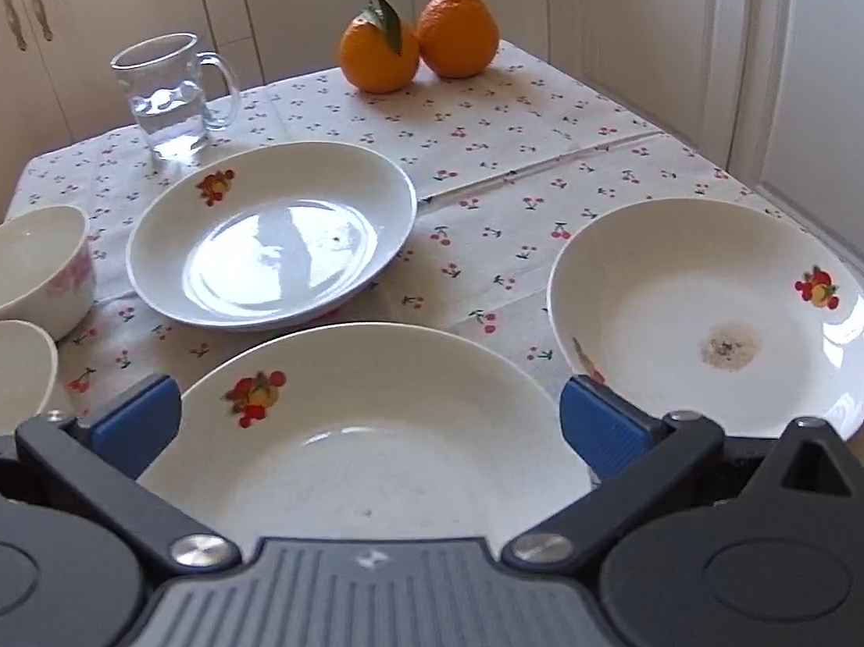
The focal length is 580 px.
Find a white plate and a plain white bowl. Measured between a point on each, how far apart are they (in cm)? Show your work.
White plate: pixel (262, 240), depth ~ 38.2 cm
Plain white bowl: pixel (19, 257), depth ~ 35.3 cm
Difference in the image plane ~ 17.3 cm
Depth difference = 38.2 - 35.3 = 2.9 cm
Straight-line distance = sqrt(difference in the image plane**2 + depth difference**2) = sqrt(17.3**2 + 2.9**2) = 17.5 cm
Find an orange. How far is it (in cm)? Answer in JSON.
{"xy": [458, 32], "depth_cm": 52.6}
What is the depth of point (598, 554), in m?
0.061
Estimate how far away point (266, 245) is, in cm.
37.7
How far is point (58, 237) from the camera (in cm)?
35.6
